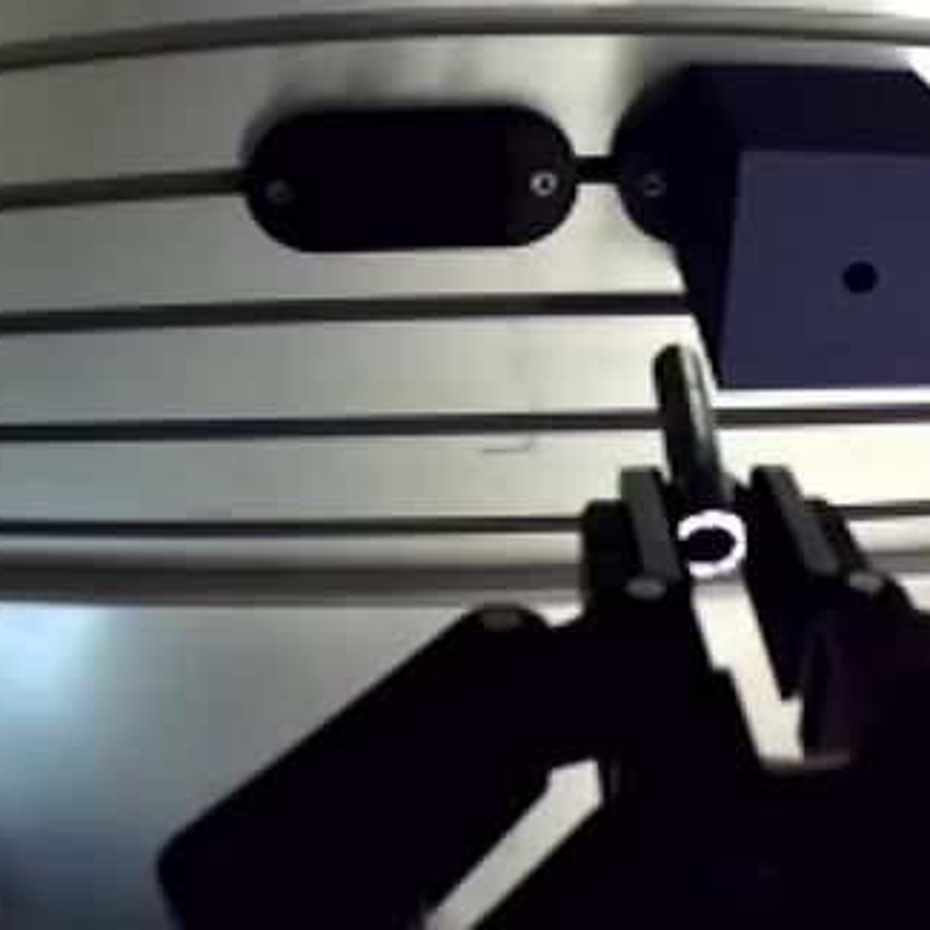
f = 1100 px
Operator: So which is further, the black oval holder or the slotted silver tabletop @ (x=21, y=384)?
a. the black oval holder
b. the slotted silver tabletop
Robot: b
Operator: Verify: width of the black oval holder > 6 cm?
a. No
b. Yes
Robot: a
Operator: Measure the black oval holder @ (x=404, y=178) to the dark blue cube @ (x=848, y=227), straight line.
a. 53.3 cm
b. 107.1 cm
c. 13.2 cm
d. 26.5 cm
Robot: c
Operator: the depth at the dark blue cube?
a. 45.5 cm
b. 27.9 cm
Robot: b
Operator: Estimate the physical length of the black oval holder from the picture.
a. 10.6 cm
b. 19.4 cm
c. 5.8 cm
Robot: a
